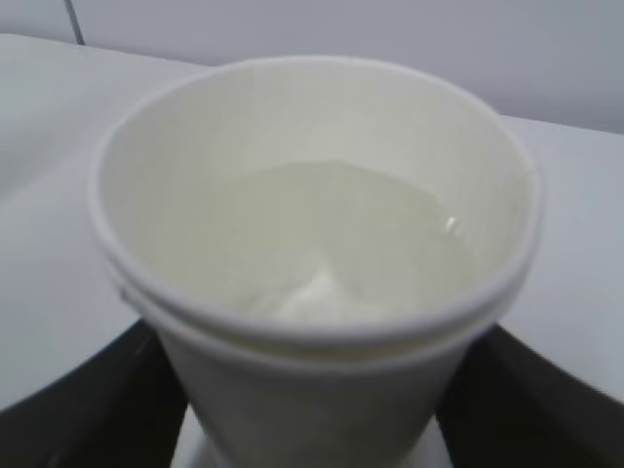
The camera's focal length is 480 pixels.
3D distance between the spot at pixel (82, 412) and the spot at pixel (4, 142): 26 cm.
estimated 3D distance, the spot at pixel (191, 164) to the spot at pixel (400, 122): 5 cm.
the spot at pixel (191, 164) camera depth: 10 cm.
